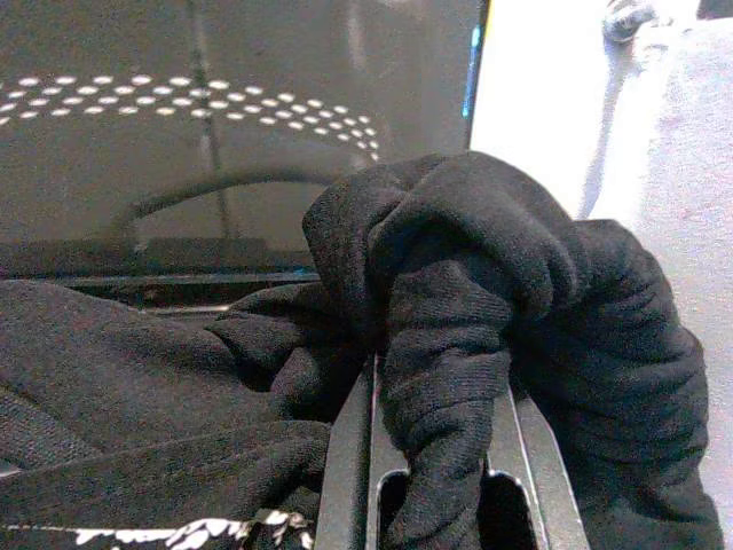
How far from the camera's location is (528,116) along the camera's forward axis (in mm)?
548

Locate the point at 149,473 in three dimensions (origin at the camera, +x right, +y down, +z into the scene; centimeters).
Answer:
(-4.0, 3.6, 8.4)

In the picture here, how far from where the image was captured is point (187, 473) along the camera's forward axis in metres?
0.085

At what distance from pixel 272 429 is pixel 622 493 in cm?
7.3

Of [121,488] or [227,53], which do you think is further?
[227,53]

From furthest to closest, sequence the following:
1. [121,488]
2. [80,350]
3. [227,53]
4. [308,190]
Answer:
[308,190] > [227,53] > [80,350] > [121,488]

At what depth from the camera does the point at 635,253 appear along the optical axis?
81 millimetres

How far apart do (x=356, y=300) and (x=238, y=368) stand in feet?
0.153

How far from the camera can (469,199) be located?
0.069 m

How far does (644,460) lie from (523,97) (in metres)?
0.518

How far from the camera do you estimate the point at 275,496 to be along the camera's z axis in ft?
0.262

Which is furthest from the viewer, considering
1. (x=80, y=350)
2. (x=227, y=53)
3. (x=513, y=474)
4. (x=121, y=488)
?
(x=227, y=53)

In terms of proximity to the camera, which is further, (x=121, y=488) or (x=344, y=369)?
(x=344, y=369)

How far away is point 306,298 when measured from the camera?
0.138 m

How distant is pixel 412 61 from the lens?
347 millimetres

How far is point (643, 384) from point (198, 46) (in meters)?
0.318

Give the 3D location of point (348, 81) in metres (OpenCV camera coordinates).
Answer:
(-0.016, -0.139, 0.340)

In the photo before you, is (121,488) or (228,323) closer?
(121,488)

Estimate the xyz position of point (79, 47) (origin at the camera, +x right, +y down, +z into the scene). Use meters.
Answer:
(-0.177, -0.138, 0.284)

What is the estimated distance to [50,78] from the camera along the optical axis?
0.940 feet

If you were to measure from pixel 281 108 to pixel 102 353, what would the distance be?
268mm

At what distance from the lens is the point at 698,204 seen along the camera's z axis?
0.554 meters

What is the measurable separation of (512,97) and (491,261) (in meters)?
0.528
